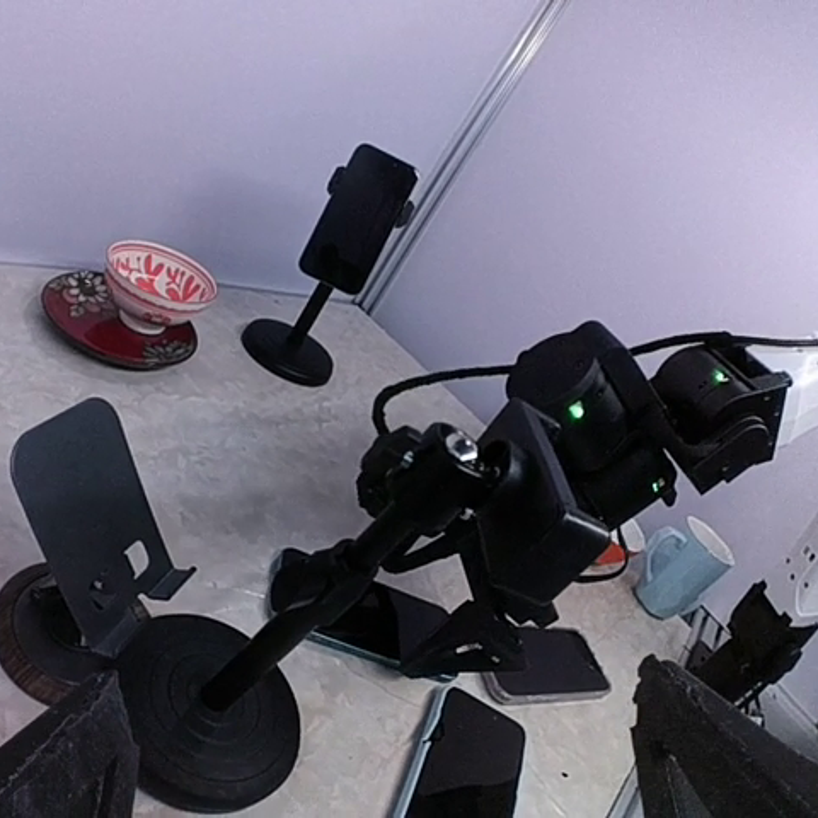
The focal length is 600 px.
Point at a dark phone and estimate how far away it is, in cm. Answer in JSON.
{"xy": [370, 191], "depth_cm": 56.3}
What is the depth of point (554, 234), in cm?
85.0
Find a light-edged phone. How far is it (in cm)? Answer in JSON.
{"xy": [469, 754], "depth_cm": 33.7}
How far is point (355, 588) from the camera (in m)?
0.211
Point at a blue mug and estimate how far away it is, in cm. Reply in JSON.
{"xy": [689, 561], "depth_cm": 60.3}
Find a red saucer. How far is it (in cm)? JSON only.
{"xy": [79, 305], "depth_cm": 52.2}
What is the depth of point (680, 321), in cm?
74.7
